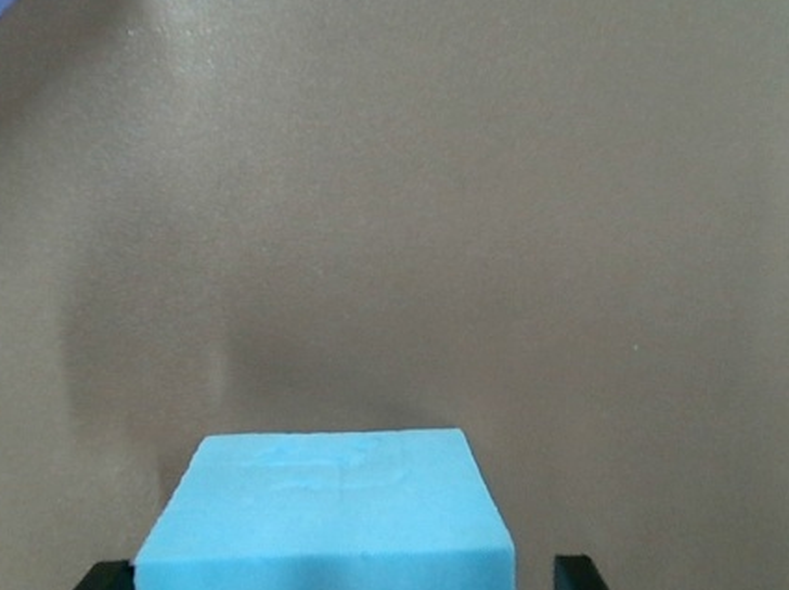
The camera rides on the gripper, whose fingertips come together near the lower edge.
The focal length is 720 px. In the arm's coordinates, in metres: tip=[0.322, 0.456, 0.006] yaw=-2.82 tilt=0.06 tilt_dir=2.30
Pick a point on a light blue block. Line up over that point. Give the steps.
Light blue block: at (327, 574)
Going straight down, the gripper lands at: (345, 570)
Gap right in the image ≈ 0.000 m
Gap up in the image ≈ 0.028 m
Image right, in the arm's axes = (cos(yaw), sin(yaw)) = (cos(-2.82), sin(-2.82)) = (-0.949, -0.316)
Image up, in the arm's axes = (-sin(yaw), cos(yaw)) = (0.316, -0.949)
Move = gap right × image right + gap up × image up = 0.000 × (-0.949, -0.316) + 0.028 × (0.316, -0.949) = (0.009, -0.027) m
Target = tip + move = (0.322, 0.456) + (0.009, -0.027) = (0.331, 0.429) m
Length of the move = √(0.009² + (-0.027)²) = 0.028 m
Lined up before the move (within 0.02 m)? 0.028 ≥ 0.02, so no
